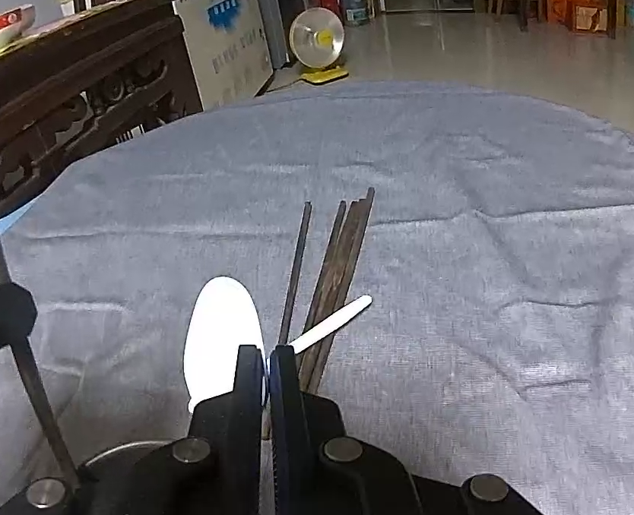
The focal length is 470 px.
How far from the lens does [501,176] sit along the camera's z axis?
0.434 meters

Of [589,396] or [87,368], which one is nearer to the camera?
[589,396]

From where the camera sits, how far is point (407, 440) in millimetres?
242

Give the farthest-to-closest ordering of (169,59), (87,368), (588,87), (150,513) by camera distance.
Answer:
(588,87) → (169,59) → (87,368) → (150,513)

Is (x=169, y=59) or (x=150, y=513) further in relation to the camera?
(x=169, y=59)

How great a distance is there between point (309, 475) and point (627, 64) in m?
3.439

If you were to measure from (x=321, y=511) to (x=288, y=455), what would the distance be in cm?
1.3

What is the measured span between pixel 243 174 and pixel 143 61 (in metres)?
0.478

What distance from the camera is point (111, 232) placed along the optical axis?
17.45 inches

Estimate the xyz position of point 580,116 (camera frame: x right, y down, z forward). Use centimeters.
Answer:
(35.3, -17.8, 52.6)

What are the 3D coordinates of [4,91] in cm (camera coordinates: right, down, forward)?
(-40.7, -21.9, 48.7)

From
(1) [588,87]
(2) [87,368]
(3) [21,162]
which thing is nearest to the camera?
(2) [87,368]

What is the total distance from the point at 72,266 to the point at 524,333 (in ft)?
1.288

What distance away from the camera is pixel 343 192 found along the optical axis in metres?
0.446

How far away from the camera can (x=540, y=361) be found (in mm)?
266

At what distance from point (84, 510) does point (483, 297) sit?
297 millimetres

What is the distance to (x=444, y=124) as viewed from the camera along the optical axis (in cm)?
54.3

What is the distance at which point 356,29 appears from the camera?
3.632m

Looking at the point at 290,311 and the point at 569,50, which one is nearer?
the point at 290,311

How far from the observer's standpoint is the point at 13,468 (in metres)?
0.237

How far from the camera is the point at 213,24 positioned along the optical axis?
5.995ft

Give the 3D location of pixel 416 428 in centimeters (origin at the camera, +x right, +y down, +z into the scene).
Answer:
(5.7, 9.6, 24.7)

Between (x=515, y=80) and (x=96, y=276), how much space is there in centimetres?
253.8
